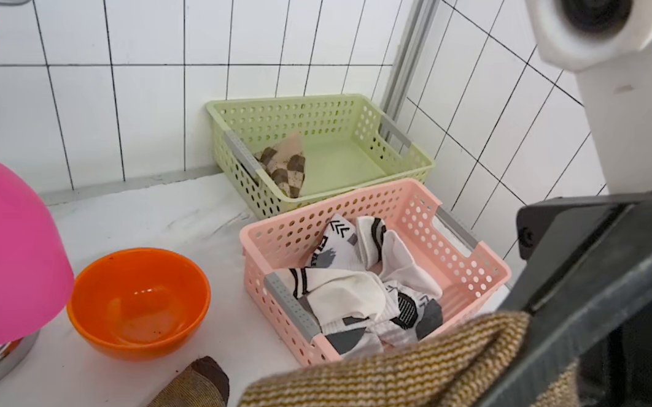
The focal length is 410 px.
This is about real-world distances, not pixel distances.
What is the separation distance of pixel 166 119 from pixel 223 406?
38.3 cm

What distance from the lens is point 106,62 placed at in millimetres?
535

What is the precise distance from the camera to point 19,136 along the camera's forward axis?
53.2 cm

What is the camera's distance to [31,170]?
55.9 centimetres

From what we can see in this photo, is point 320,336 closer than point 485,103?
Yes

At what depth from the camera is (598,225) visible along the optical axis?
0.320 ft

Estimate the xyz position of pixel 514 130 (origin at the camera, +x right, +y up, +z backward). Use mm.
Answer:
(302, 108, -636)

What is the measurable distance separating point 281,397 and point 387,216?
0.56 metres

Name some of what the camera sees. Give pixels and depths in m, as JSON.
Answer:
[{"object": "pink basket", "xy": [457, 268], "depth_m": 0.572}, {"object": "green basket", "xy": [360, 114], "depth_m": 0.801}]

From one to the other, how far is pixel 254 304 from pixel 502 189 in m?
0.44

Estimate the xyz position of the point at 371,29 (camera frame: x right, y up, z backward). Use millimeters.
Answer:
(83, 264, -717)

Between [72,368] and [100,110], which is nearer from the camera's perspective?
[72,368]

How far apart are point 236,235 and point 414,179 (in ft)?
0.87

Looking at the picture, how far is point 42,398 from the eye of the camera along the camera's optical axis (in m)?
0.37

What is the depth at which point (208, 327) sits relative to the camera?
45.3 centimetres

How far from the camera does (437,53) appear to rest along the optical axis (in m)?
0.73

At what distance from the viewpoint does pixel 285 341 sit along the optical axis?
45.1cm

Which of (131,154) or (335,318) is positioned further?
(131,154)
